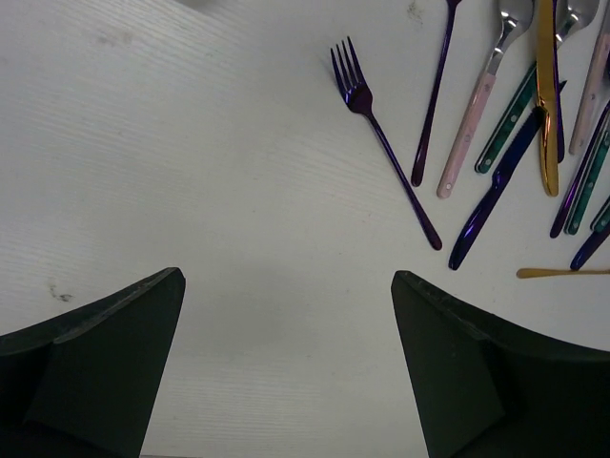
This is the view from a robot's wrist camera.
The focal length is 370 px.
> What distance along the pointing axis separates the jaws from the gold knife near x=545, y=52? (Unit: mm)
256 mm
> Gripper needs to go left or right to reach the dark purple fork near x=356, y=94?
Right
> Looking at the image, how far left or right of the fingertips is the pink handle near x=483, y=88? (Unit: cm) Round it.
Right by 17 cm
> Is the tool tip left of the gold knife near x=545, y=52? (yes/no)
Yes
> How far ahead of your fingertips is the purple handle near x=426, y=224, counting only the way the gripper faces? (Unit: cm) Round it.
15 cm
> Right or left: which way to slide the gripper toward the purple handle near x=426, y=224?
Right
